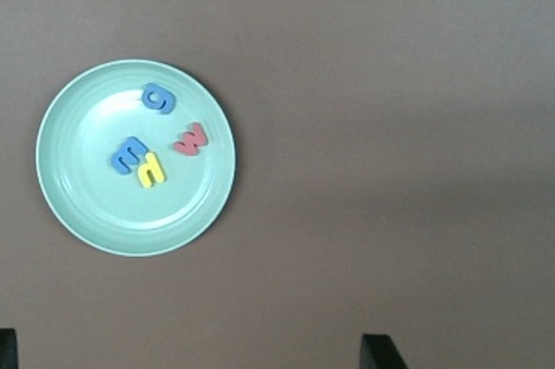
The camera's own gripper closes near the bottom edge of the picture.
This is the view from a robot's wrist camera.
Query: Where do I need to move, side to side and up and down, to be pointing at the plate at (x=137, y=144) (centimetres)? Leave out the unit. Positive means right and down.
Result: -8.2, -2.2
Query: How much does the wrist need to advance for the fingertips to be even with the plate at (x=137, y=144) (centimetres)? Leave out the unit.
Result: 43.7
